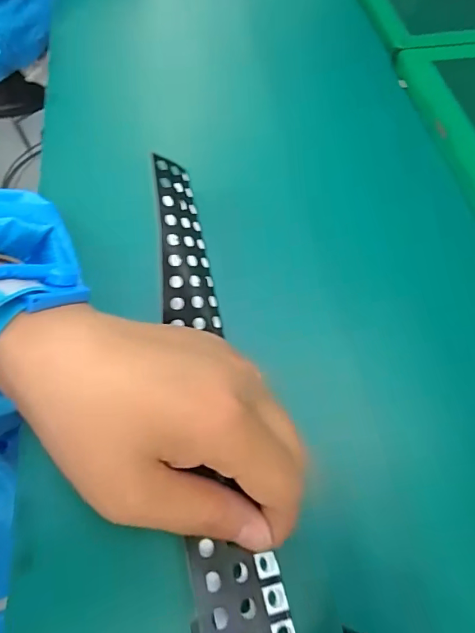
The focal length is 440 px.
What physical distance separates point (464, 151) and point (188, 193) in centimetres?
19.4

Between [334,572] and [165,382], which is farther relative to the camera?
[334,572]

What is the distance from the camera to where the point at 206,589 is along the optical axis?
0.206 meters

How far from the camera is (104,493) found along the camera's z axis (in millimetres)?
178

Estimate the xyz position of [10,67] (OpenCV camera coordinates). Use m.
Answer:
(-0.344, -0.381, 0.604)

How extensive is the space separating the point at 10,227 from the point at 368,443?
0.571 meters

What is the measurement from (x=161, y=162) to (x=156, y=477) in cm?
16.2

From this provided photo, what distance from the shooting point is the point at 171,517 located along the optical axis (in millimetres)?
186

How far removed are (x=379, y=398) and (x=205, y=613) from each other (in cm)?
51.7

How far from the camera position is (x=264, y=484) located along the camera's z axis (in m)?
0.186

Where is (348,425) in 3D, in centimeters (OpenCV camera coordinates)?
(15.8, 14.0, 68.1)

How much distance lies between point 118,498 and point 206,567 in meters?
0.057

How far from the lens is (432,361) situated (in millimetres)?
648

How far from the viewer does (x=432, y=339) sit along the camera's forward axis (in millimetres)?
644

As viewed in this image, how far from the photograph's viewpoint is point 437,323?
639 mm

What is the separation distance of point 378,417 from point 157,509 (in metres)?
0.539

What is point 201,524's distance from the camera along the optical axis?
192mm

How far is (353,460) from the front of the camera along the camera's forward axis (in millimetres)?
667

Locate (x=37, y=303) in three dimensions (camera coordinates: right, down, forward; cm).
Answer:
(-8.6, -0.9, 19.4)
